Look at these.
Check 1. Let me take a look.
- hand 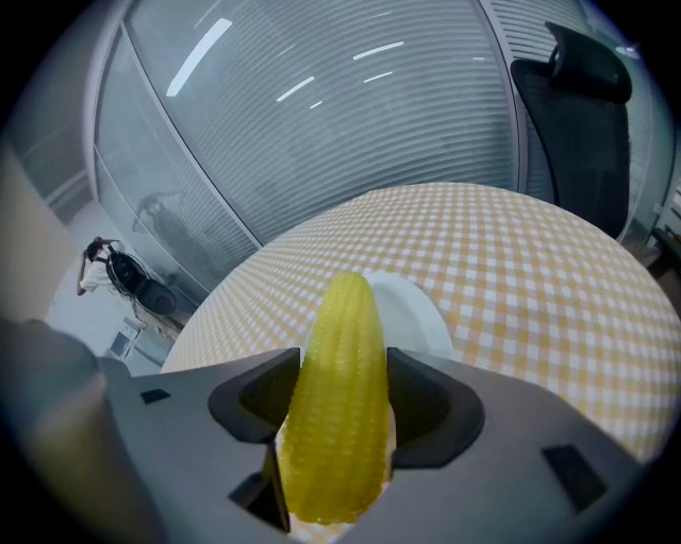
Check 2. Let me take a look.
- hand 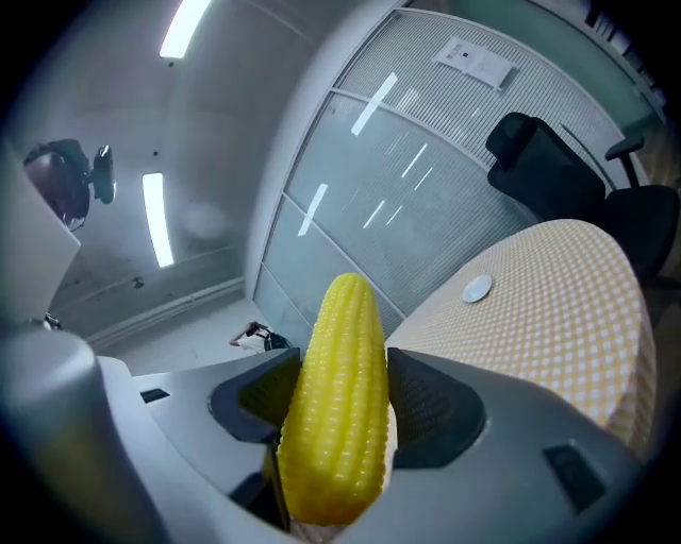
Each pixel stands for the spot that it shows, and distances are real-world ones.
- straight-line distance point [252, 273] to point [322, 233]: 173.6 centimeters
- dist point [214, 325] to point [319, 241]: 256.6 centimeters
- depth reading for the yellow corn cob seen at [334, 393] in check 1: 6.5 centimeters
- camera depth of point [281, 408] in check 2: 6.7 centimeters
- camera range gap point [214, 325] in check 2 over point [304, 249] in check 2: 75.5 centimeters
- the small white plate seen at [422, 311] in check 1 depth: 11.9 centimeters
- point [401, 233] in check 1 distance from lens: 22.0 centimeters
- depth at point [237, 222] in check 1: 64.3 centimeters
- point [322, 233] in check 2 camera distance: 139.7 centimeters
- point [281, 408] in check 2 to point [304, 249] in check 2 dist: 159.3 centimeters
